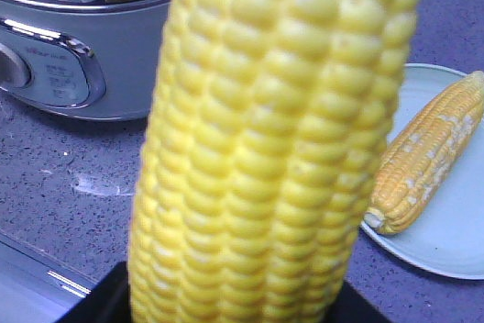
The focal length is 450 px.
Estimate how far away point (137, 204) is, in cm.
9.5
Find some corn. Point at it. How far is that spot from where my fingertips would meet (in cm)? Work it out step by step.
Where the fingertips would meet: at (229, 296), depth ≈ 12.0 cm
Corn: at (281, 70), depth ≈ 7.0 cm
Ahead = object depth - fingertip depth = 7.0 - 12.0 = -5.0 cm
Right of the fingertips ≈ 0.8 cm
Down from the fingertips ≈ -4.8 cm
Straight-line distance = sqrt(ahead^2 + right^2 + down^2) = sqrt((-5.0)^2 + 0.8^2 + (-4.8)^2) = 7.0 cm
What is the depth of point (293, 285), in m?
0.086
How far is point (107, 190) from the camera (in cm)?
36.5
